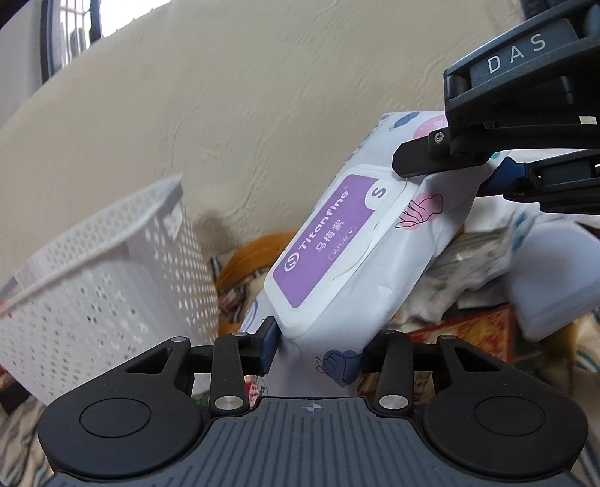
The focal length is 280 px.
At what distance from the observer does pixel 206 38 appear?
28.4cm

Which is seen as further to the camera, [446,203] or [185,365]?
[446,203]

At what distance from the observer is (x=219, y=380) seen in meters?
0.071

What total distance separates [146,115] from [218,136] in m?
0.120

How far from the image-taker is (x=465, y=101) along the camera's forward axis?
6.8 cm

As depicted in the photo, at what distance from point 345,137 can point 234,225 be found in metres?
0.190

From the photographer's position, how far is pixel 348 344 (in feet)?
0.333

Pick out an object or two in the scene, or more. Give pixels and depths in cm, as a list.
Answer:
- white perforated basket (98, 285): 12.8 cm
- white pack (349, 255): 11.4 cm
- red printed box (469, 330): 18.2 cm

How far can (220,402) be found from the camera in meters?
0.062

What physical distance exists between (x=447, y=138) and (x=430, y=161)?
1.2 centimetres

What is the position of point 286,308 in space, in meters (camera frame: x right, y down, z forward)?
(-0.010, 0.025, 0.125)

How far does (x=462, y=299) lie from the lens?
198mm

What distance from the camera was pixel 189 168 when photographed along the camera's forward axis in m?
0.339

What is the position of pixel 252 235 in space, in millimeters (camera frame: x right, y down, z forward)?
(-79, -25, 385)

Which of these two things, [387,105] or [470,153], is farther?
[387,105]

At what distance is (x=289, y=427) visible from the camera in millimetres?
54

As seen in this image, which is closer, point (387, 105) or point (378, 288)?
point (378, 288)

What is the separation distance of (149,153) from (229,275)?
0.214 meters
